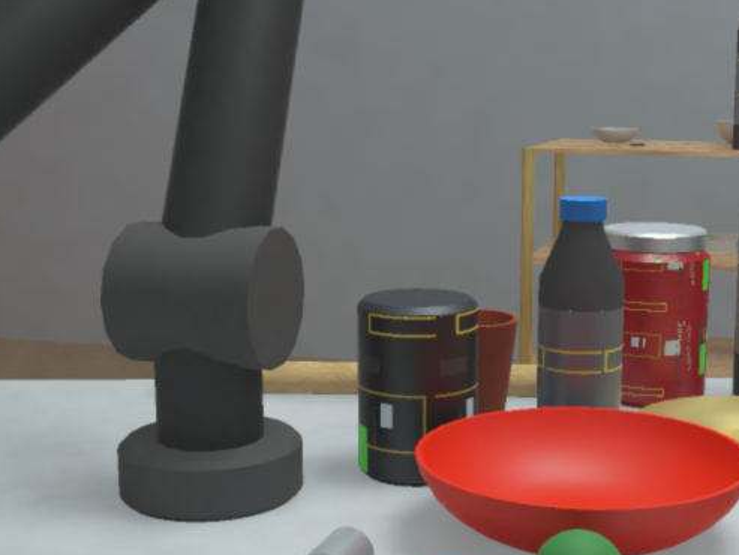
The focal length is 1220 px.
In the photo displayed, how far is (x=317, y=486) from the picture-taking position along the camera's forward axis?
735 mm

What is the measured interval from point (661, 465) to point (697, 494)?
39 millimetres

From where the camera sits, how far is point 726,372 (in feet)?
6.347

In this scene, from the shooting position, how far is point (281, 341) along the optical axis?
2.305 ft

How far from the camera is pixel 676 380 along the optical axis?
88.6 cm

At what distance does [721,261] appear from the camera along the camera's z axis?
192.6cm

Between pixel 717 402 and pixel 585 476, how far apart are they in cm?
18.6

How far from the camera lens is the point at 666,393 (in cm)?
88.7

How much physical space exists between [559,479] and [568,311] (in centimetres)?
10.6

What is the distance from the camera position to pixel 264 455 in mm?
687

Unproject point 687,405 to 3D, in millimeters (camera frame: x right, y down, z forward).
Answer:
(224, 90, 845)

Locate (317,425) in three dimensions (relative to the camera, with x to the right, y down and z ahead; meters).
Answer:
(-0.037, 0.105, 0.866)

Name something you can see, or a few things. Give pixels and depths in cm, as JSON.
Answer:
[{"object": "bottle", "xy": [580, 312], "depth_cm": 74.6}, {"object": "jar", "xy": [663, 309], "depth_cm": 87.6}]

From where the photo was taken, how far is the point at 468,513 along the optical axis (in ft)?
1.959
